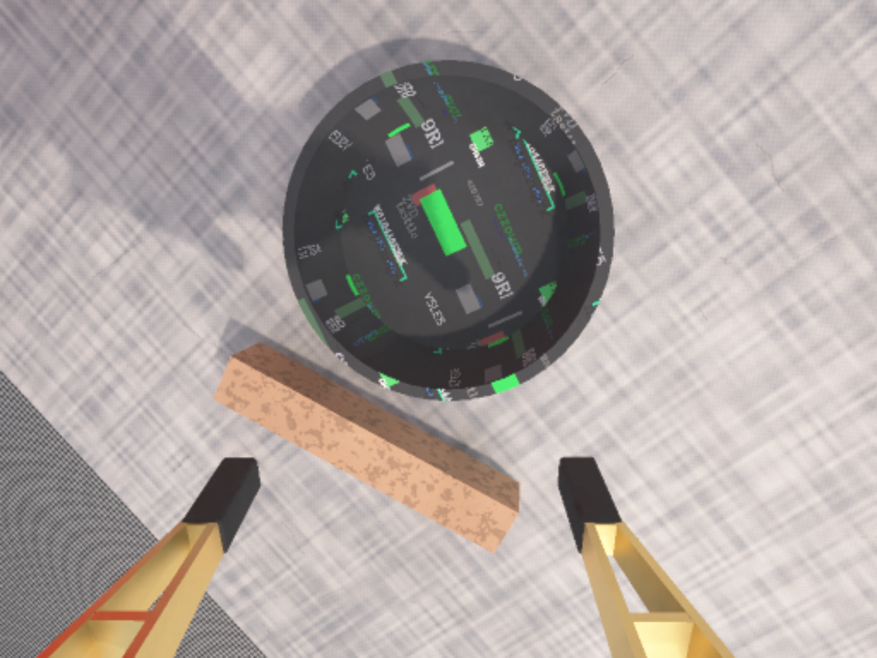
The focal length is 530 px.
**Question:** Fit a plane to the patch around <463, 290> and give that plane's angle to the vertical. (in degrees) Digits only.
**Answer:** 90

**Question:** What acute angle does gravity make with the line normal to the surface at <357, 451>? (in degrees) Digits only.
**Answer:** 0

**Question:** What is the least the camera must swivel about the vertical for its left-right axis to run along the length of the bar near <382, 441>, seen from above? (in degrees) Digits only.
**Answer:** 27

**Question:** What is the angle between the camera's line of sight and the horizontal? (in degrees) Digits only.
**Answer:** 75

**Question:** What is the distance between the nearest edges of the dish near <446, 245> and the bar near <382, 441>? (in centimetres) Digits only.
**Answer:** 2.2

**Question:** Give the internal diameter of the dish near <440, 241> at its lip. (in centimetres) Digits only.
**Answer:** 10.2

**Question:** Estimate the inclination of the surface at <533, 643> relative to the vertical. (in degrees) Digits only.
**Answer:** 90

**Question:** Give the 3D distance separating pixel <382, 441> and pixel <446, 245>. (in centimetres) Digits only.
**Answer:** 7.8

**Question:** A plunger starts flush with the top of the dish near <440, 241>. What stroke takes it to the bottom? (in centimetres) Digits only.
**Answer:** 2.7

